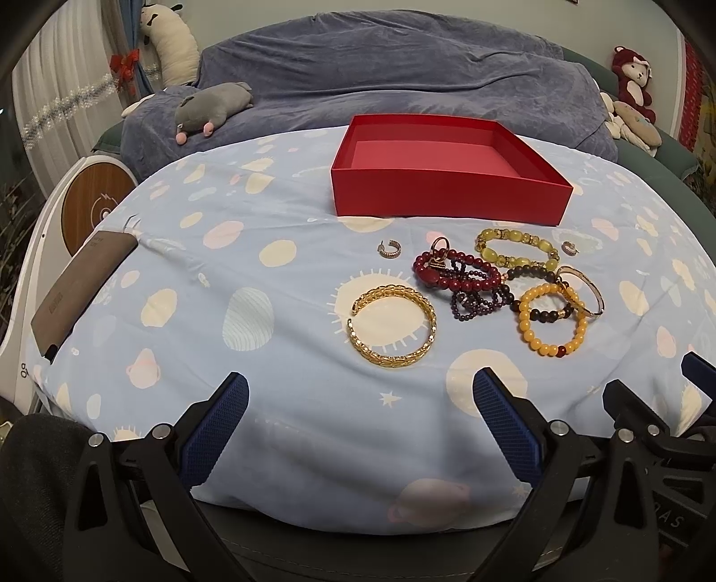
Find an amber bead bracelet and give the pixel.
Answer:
(553, 318)

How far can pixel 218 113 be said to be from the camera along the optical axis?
2.720ft

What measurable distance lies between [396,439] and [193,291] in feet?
0.646

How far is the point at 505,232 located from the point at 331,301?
170 millimetres

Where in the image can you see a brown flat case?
(76, 291)

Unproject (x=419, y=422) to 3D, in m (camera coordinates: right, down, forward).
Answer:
(0.032, 0.070, 0.133)

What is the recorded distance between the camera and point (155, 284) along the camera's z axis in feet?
0.726

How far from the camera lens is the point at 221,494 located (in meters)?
0.107

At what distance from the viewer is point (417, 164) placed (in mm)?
336

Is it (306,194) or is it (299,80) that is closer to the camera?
(306,194)

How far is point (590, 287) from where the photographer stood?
0.592 feet

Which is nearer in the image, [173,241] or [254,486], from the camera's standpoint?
[254,486]

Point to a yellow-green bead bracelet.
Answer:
(517, 249)

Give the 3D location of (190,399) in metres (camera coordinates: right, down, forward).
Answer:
(-0.110, 0.070, 0.145)

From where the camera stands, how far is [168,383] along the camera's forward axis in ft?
0.498

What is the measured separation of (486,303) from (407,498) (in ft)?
0.437

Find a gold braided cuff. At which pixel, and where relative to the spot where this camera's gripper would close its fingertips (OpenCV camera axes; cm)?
[392,325], offset (2.2, -1.3, 4.6)

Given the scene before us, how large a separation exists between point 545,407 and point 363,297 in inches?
5.54

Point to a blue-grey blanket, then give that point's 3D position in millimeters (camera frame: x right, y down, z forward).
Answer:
(403, 58), at (207, -1078, 931)

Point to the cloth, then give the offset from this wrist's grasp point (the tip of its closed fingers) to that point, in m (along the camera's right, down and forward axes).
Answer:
[269, 278], offset (-0.072, -0.045, 0.083)

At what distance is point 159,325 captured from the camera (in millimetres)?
187

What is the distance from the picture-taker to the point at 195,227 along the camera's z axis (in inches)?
11.03

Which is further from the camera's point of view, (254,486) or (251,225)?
(251,225)
